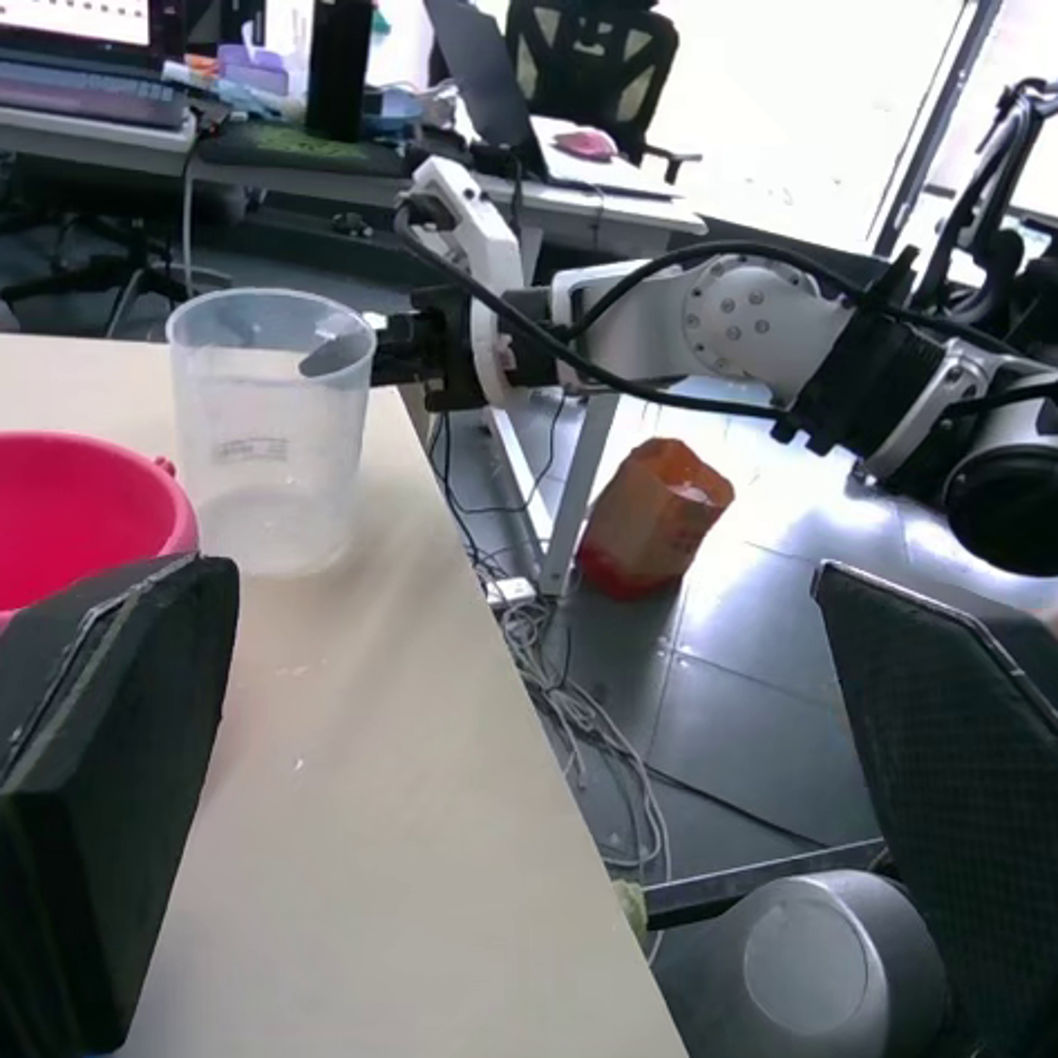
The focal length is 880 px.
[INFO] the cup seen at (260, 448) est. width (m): 0.080
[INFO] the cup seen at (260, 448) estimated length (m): 0.133
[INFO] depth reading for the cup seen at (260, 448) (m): 0.383
